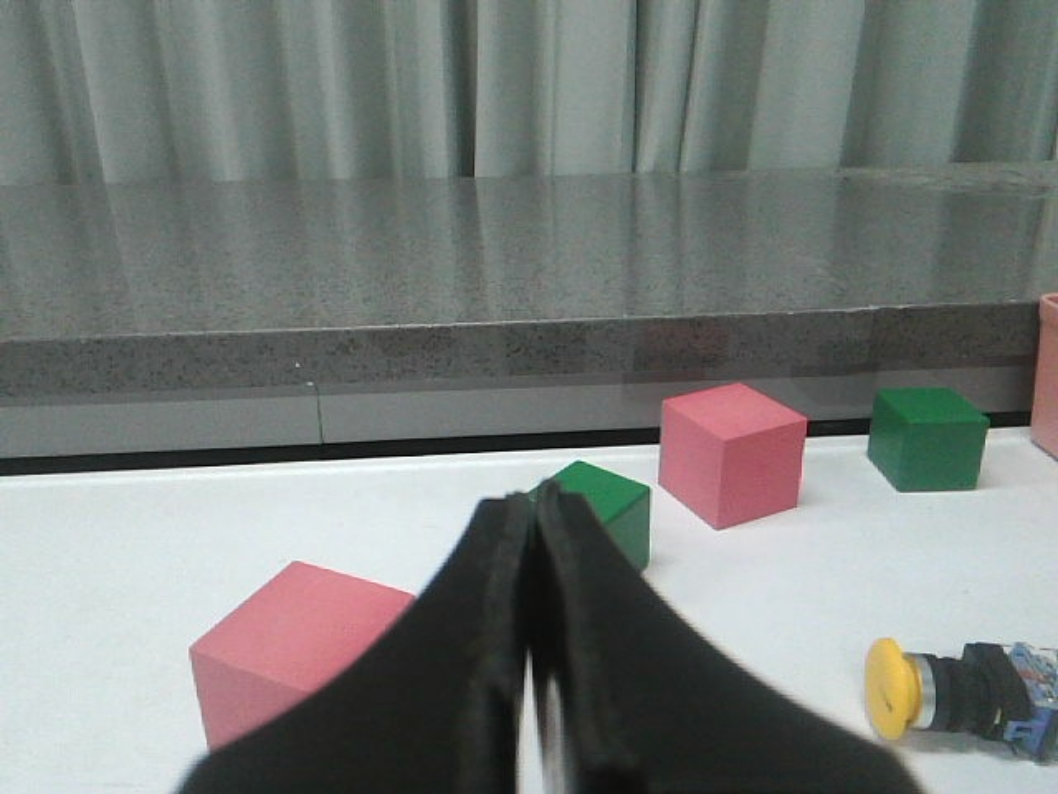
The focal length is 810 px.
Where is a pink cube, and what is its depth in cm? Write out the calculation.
Location: (733, 442)
Edge pixels: (660, 456), (802, 456)
Apparent size = 802 − 660 = 142 px
Physical size ≈ 8.3 cm
Depth = focal length × physical size / apparent size = 810 × 8.3 / 142 = 47.3 cm
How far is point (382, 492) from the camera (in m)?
0.52
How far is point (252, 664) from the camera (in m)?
0.29
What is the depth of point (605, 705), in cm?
6.7
